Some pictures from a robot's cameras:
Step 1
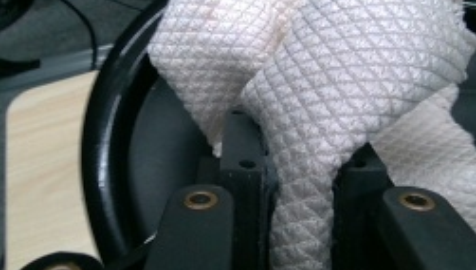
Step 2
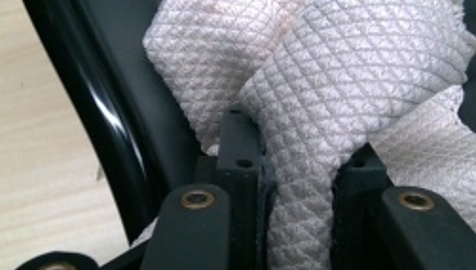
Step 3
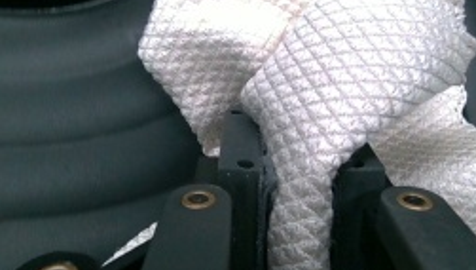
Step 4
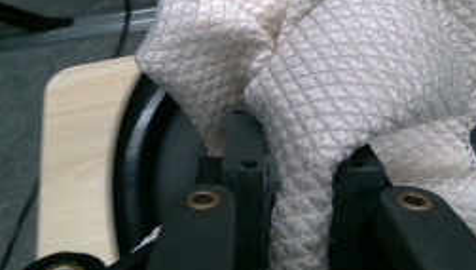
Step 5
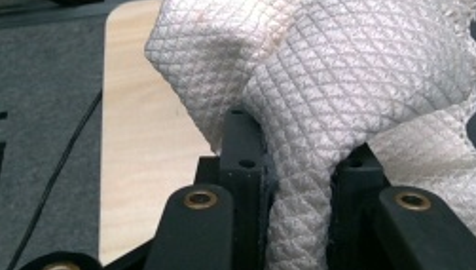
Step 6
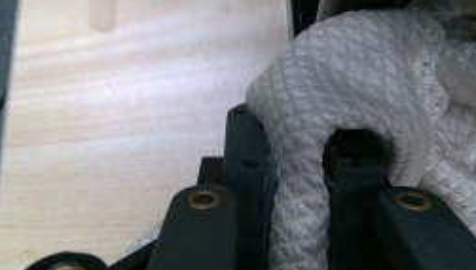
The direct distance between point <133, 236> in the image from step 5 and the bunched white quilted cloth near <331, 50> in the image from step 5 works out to 24.7 cm.
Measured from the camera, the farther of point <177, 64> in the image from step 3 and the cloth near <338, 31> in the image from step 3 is point <177, 64> in the image from step 3.
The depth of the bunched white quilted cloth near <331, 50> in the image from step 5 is 8.6 cm.
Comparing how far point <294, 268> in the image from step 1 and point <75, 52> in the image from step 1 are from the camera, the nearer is point <294, 268> in the image from step 1.
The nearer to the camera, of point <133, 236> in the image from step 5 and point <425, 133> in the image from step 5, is point <425, 133> in the image from step 5.
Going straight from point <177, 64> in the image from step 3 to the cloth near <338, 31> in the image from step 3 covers 4.8 cm.
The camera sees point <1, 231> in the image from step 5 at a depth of 96.6 cm.
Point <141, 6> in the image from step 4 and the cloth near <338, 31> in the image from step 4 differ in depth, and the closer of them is the cloth near <338, 31> in the image from step 4.
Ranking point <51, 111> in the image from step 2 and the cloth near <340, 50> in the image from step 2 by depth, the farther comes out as point <51, 111> in the image from step 2.
